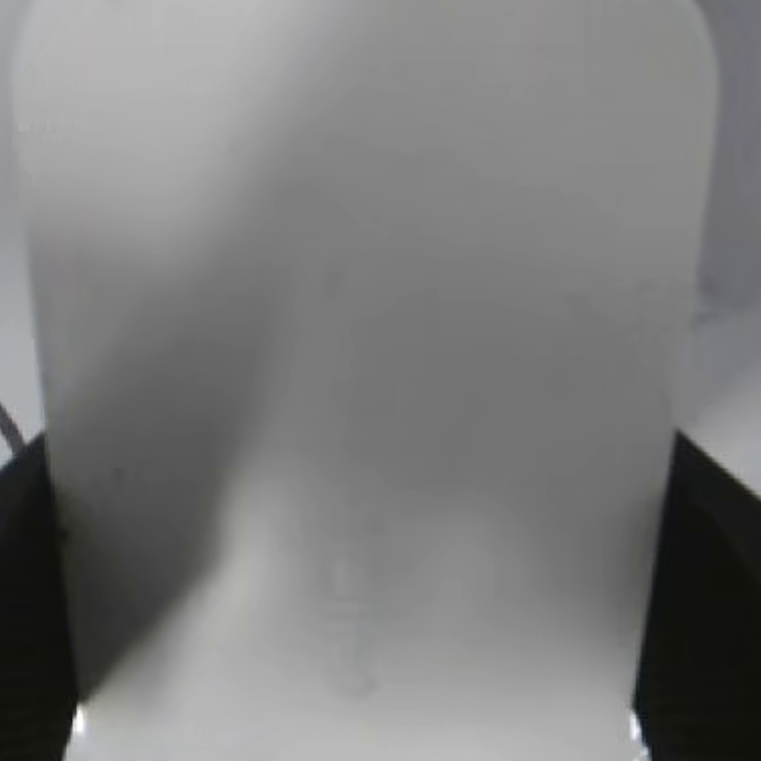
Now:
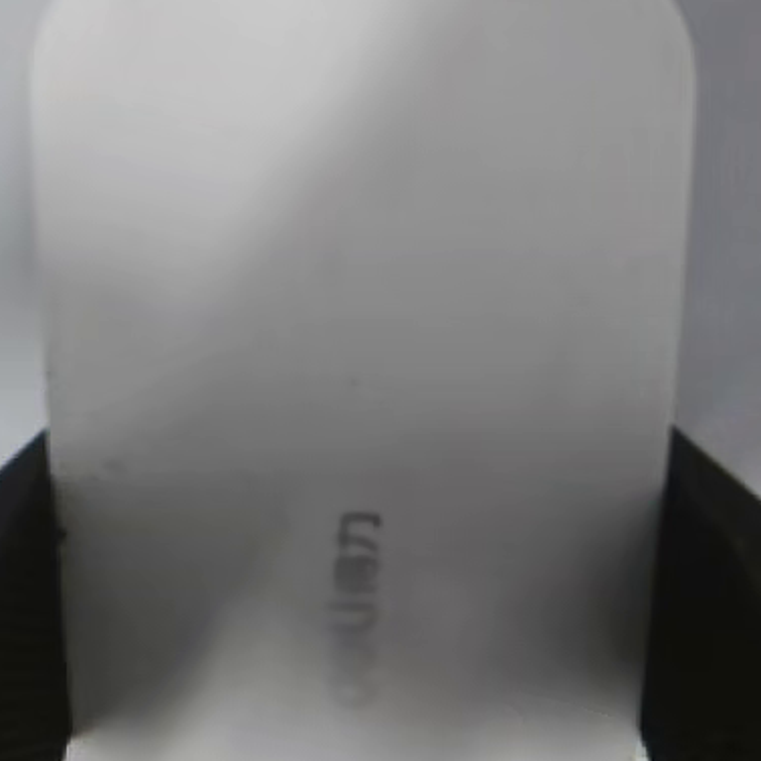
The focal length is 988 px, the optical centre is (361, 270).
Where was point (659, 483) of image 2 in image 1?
on the gripper
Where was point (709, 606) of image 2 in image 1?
on the gripper
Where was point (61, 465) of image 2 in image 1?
on the gripper
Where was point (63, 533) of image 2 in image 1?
on the gripper
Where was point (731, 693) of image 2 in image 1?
on the gripper
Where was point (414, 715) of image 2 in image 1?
out of view
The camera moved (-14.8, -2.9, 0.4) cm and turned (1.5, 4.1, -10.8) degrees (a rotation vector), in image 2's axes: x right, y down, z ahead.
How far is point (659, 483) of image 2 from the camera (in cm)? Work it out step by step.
In image 1: it moves with the camera, so can't triangulate
Estimated depth ≈ 10.0 cm
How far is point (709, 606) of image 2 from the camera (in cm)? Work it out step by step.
In image 1: it moves with the camera, so can't triangulate
Estimated depth ≈ 8.9 cm
